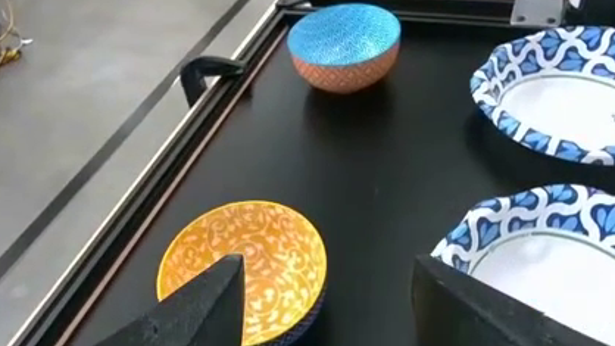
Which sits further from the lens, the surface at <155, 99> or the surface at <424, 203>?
The surface at <155, 99>.
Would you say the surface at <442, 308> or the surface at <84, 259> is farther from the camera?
The surface at <84, 259>.
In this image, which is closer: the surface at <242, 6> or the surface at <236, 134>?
The surface at <236, 134>.
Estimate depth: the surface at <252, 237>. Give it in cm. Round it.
38 cm.
